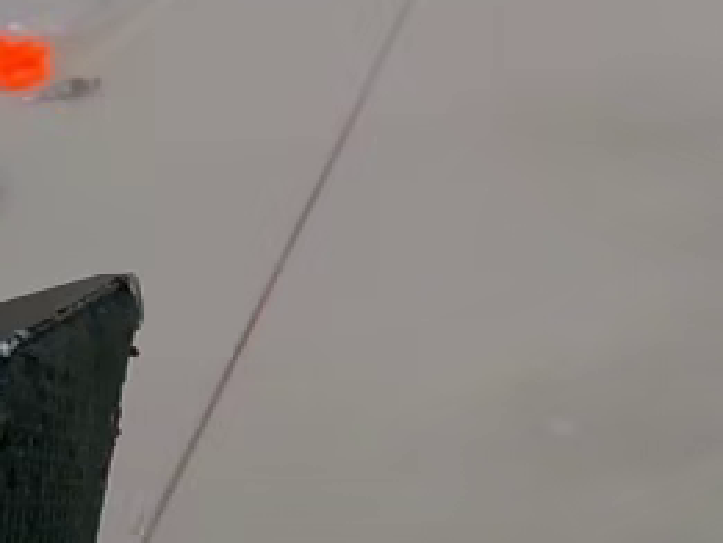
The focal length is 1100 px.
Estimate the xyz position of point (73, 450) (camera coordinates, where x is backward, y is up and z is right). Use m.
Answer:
(-0.085, -0.014, -0.022)

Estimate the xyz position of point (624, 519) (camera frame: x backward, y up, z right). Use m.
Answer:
(-0.251, -0.057, 0.060)

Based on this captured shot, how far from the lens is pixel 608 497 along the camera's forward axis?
0.842 ft

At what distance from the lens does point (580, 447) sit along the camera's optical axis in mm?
271

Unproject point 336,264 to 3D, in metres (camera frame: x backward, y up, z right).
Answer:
(-0.346, 0.002, -0.008)

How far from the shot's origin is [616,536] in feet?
0.813

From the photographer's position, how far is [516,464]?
0.885 ft

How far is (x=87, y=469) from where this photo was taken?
0.290ft

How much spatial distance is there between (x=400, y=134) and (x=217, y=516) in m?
0.179

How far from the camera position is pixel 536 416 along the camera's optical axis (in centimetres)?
28.1

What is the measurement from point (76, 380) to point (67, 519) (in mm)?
11

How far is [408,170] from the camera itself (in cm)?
38.4

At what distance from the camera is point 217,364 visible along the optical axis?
1.035 feet

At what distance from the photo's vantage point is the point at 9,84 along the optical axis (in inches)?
18.59
